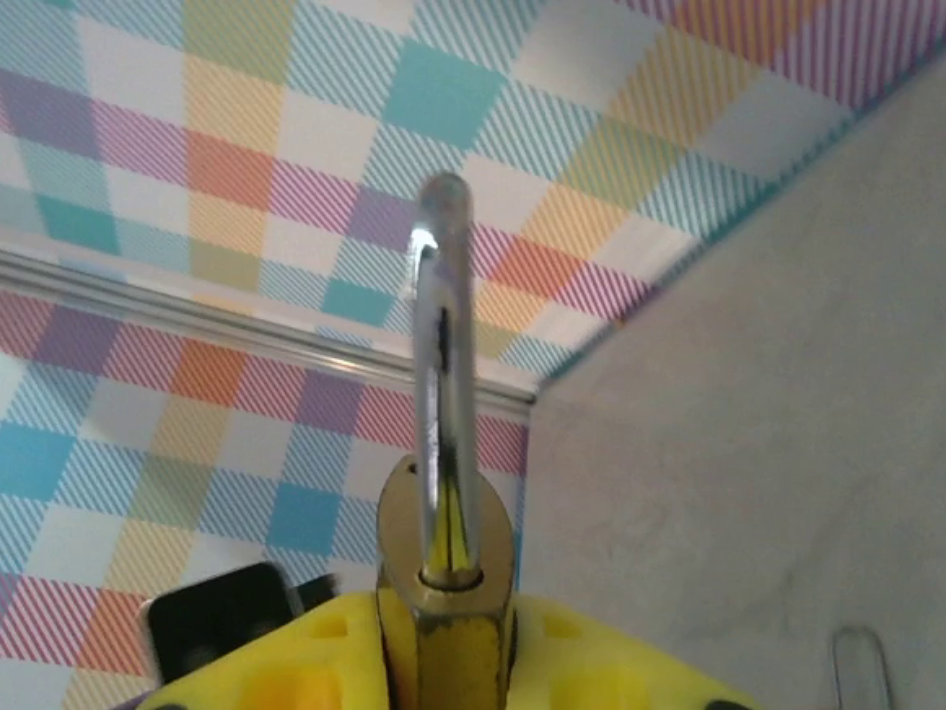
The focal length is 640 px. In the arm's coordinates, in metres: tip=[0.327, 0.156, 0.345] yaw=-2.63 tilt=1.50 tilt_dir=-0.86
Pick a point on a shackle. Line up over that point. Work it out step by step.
Shackle: pixel (442, 359)
Where the gripper would land: right of the image
Offset right in the image ~ 0.044 m, ignoring height (the point only appears left of the landing spot because of the viewpoint)
Offset up in the image ~ 0.001 m
Image right, in the arm's axes = (cos(yaw), sin(yaw)) = (cos(-2.63), sin(-2.63)) = (-0.872, -0.490)
Image up, in the arm's axes = (-sin(yaw), cos(yaw)) = (0.490, -0.872)
Move = offset right * image right + offset up * image up = 0.044 * (-0.872, -0.490) + 0.001 * (0.490, -0.872) = (-0.038, -0.022) m
Target = tip + move = (0.327, 0.156) + (-0.038, -0.022) = (0.289, 0.134) m
Length of the move = sqrt((-0.038)**2 + (-0.022)**2) = 0.044 m
Lined up already (within 0.02 m)? 0.044 >= 0.02, so no
